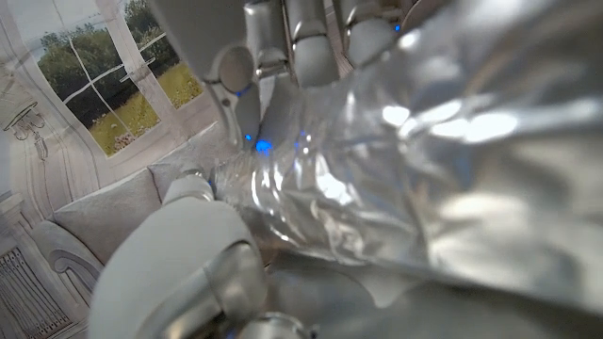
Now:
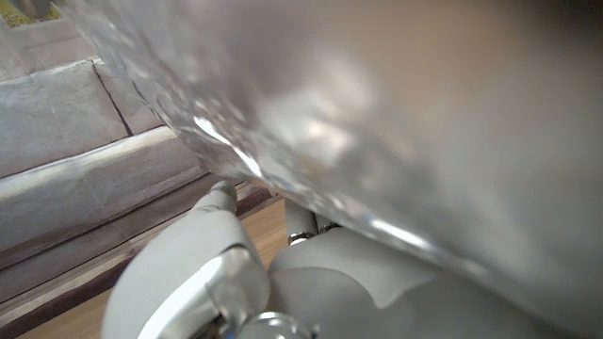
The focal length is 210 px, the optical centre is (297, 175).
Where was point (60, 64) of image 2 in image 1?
[204, 127]
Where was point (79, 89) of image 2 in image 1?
[216, 144]
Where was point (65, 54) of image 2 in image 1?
[207, 118]
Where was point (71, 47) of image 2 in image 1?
[210, 112]
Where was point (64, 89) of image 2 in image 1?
[207, 146]
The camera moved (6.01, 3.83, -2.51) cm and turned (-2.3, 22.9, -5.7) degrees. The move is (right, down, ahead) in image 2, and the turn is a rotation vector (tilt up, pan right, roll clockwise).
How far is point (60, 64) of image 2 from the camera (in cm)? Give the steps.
Same point in image 1: (204, 127)
Lens distortion: small, but non-square pixels can throw off triangulation
Depth by eye ≈ 37.3 cm
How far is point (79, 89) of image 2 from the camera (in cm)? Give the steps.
Same point in image 1: (216, 144)
Lens distortion: small, but non-square pixels can throw off triangulation
Depth by eye ≈ 38.5 cm
